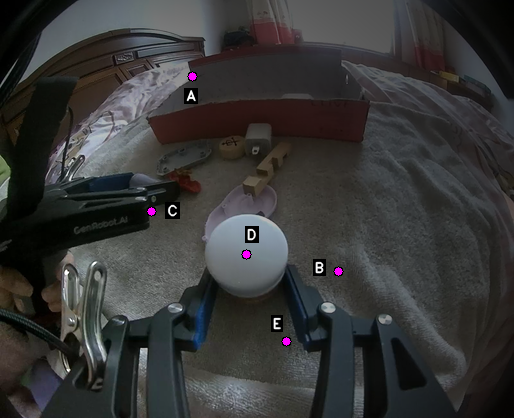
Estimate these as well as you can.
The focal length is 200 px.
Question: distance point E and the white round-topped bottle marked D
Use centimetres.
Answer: 5.9 cm.

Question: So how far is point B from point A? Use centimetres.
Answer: 39.6 cm.

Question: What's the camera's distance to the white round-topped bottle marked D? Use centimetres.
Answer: 9.3 cm.

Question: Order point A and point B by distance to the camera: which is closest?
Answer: Point B.

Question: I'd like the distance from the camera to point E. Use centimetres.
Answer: 9.7 cm.

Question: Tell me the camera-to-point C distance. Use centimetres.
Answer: 17.8 cm.

